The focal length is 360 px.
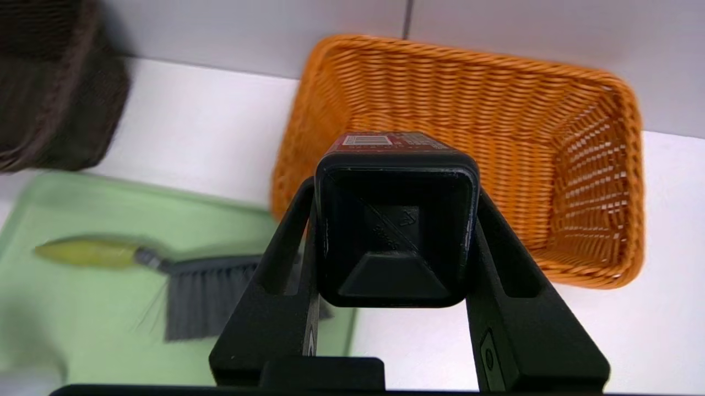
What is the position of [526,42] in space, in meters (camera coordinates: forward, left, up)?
(0.321, -0.154, 0.143)

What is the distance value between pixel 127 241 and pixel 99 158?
0.120 m

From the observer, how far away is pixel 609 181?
0.303m

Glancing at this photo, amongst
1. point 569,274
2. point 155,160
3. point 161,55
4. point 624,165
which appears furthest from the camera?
point 161,55

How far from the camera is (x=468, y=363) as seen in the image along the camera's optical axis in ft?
1.073

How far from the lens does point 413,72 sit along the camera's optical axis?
355mm

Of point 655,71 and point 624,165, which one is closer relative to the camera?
point 624,165

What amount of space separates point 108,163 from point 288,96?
0.712 ft

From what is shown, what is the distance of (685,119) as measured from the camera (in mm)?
371

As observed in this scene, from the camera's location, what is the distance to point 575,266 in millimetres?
271

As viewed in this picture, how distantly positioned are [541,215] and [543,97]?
11.6 cm

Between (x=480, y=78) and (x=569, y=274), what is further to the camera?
(x=480, y=78)

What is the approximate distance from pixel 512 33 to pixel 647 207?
0.234 metres

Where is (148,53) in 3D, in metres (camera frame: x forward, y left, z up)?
(0.443, 0.258, 0.184)

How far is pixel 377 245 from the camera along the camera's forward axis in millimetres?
101

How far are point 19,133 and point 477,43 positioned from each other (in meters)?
0.505

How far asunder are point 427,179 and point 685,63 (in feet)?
1.183

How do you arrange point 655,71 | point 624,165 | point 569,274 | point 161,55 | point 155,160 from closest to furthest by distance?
point 569,274 → point 624,165 → point 655,71 → point 155,160 → point 161,55

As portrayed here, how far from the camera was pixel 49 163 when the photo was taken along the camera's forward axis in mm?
343

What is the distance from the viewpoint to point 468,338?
33.4 centimetres

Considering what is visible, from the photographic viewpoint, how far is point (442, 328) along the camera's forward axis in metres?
0.338

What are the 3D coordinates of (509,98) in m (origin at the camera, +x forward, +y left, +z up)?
(0.353, -0.153, 0.102)

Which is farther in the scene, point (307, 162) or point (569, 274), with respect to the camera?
point (307, 162)
